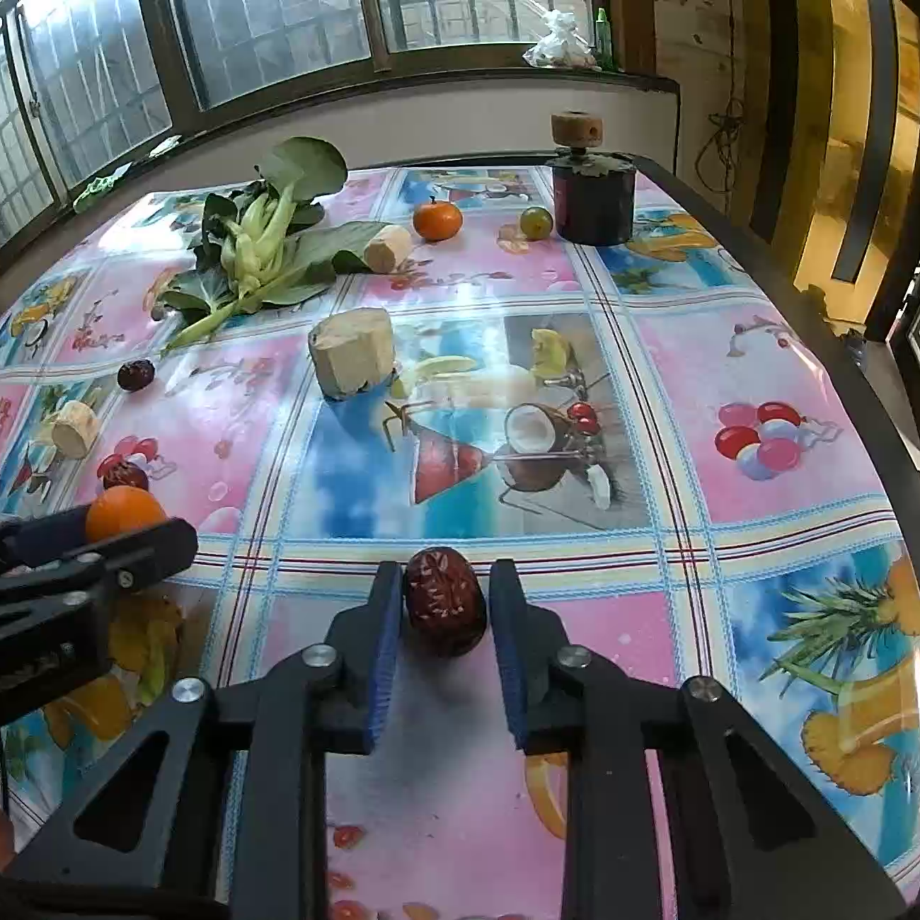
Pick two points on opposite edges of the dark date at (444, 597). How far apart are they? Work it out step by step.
Real size ≈ 2.9 cm
Endpoints: (435, 547), (455, 656)
Size in pixels = √((455 − 435)² + (656 − 547)²) = 111 px
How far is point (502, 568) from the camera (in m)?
0.109
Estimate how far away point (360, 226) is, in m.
0.294
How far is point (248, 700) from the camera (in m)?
0.065
